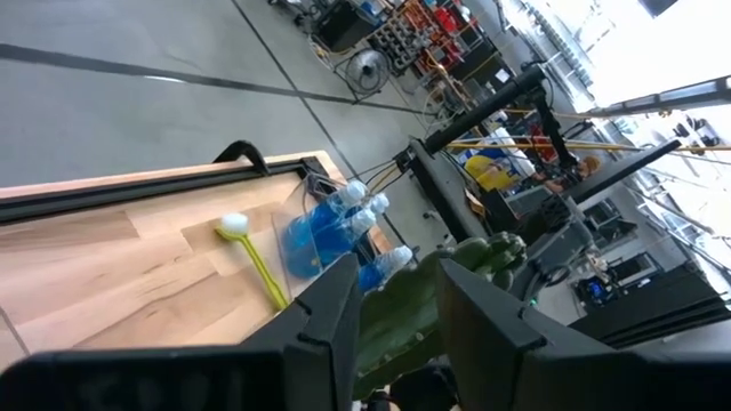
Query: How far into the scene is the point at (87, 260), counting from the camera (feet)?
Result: 1.3
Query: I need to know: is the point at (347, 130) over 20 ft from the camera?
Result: No
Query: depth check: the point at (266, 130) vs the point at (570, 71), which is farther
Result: point at (570, 71)
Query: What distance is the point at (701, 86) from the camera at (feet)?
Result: 8.5
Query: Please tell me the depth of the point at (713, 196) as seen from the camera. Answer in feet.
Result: 13.2
